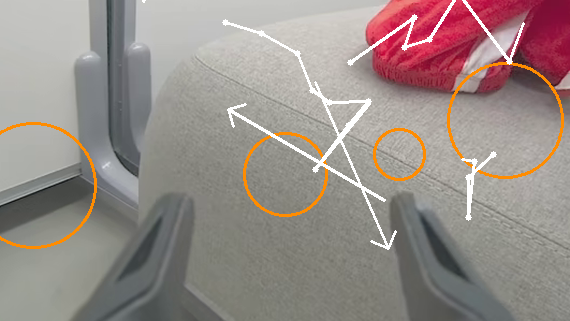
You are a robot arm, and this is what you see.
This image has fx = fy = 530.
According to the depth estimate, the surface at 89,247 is 0.742m from the camera.
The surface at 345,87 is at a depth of 0.422m.
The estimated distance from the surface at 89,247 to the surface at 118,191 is 0.087m.
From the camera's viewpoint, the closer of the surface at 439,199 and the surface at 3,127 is the surface at 439,199.
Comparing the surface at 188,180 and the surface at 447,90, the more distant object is the surface at 188,180.
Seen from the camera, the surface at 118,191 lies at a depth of 0.754m.
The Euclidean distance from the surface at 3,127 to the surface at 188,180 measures 0.318m.
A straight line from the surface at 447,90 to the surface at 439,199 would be 0.111m long.
